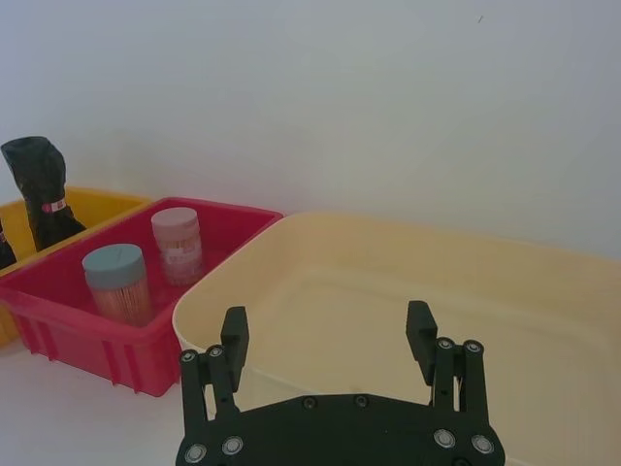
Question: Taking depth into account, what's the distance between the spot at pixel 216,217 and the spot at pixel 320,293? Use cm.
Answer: They're about 17.1 centimetres apart.

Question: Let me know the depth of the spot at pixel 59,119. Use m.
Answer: 0.531 metres from the camera.

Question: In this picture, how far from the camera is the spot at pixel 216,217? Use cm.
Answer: That's 49.5 centimetres.

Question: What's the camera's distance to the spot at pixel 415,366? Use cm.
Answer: Depth: 34.0 centimetres.

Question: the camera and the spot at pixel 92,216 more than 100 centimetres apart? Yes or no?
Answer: No

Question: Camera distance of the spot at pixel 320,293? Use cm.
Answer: Its depth is about 43.5 centimetres.

